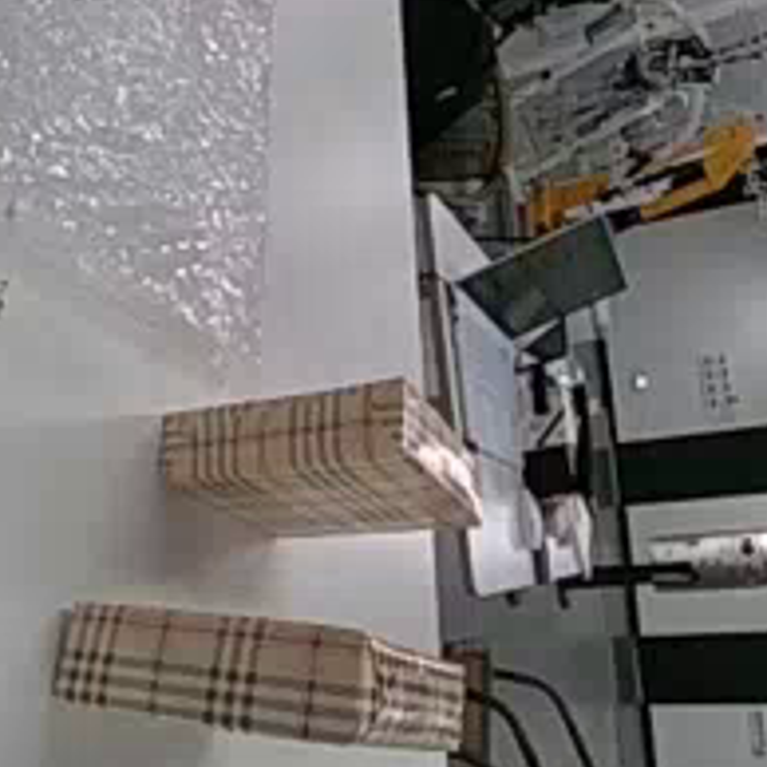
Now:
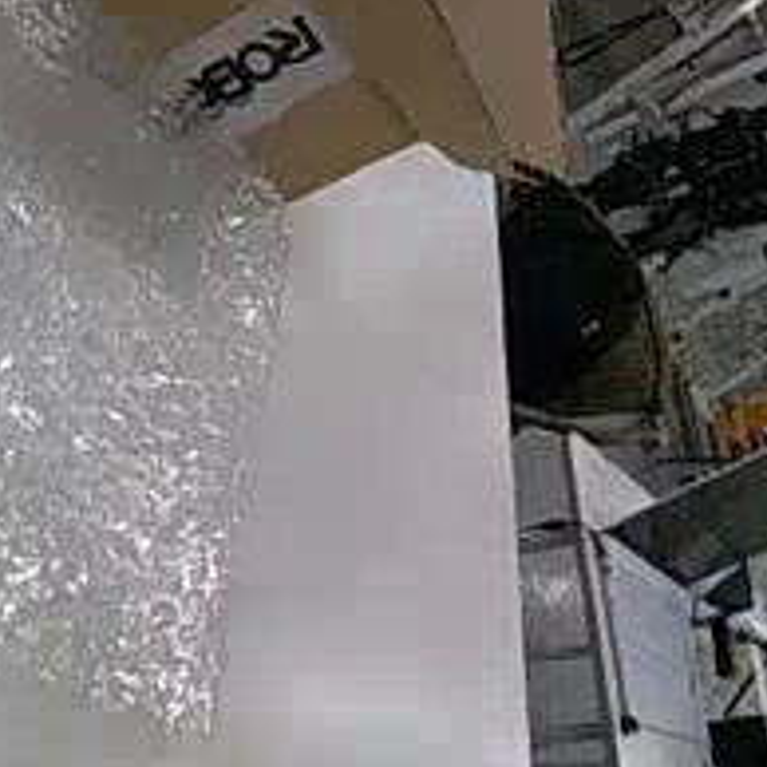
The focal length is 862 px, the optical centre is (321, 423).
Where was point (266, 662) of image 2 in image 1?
[268, 338]
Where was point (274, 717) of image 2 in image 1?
[276, 381]
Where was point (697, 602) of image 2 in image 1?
[520, 353]
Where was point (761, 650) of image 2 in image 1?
[569, 392]
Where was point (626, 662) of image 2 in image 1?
[468, 397]
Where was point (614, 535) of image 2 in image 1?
[463, 288]
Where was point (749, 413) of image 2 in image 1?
[555, 196]
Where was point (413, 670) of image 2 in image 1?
[355, 362]
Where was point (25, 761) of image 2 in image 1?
[140, 383]
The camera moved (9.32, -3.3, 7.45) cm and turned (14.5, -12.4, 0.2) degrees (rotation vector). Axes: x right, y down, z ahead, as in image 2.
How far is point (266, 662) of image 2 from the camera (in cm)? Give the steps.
In image 1: (268, 338)
Lens distortion: small
Corrected for the turn = (268, 338) rotated by (-14.5, 12.4, -0.2) degrees = (457, 558)
Shift in x = 457 − 266 = 191 px
Pixels from centre = 457 − 321 = 136 px
Depth = (focal length × move right − pixels from centre × move ahead) / shift = (862 × 9.32 − 136 × 7.45) / 191 = (8033.84 − 1013.2) / 191 = 7020.64 / 191 = 36.8 cm
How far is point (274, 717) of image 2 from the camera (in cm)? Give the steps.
In image 1: (276, 381)
Lens distortion: small
Corrected for the turn = (276, 381) rotated by (-14.5, 12.4, -0.2) degrees = (466, 603)
Shift in x = 466 − 274 = 192 px
Pixels from centre = 466 − 321 = 145 px
Depth = (focal length × move right − pixels from centre × move ahead) / shift = (862 × 9.32 − 145 × 7.45) / 192 = (8033.84 − 1080.25) / 192 = 6953.59 / 192 = 36.2 cm
